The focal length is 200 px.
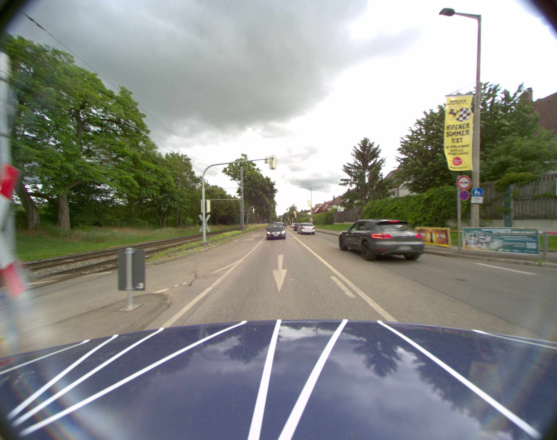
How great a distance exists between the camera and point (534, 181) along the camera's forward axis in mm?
9286

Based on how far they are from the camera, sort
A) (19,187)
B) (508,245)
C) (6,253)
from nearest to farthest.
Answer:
(508,245) → (6,253) → (19,187)

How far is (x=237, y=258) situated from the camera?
361 inches

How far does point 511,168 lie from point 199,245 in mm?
20102

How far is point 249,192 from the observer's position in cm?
3532

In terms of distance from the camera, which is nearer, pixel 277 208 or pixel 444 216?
pixel 444 216

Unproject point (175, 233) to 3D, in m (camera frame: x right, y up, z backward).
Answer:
(-15.64, -1.66, -29.43)

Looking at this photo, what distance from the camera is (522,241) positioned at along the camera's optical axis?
6.52 metres

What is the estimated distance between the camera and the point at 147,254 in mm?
12740

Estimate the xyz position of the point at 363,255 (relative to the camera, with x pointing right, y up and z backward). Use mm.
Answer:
(3979, -1591, -9237)

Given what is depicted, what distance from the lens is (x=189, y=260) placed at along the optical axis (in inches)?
375

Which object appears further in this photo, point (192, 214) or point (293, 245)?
point (192, 214)

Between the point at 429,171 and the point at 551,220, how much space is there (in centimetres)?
1029

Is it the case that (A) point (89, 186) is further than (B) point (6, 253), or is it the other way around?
(A) point (89, 186)

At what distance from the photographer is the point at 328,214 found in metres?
44.4

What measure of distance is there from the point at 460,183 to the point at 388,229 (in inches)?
179

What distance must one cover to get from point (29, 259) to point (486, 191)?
25336 mm

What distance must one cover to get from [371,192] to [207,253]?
27217 mm

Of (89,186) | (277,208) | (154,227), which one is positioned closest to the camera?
(89,186)

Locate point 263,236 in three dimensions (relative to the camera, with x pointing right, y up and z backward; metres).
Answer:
(-1.89, -1.71, -23.08)

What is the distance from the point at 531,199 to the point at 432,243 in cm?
886

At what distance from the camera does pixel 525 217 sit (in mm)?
9561

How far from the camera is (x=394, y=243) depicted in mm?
5697
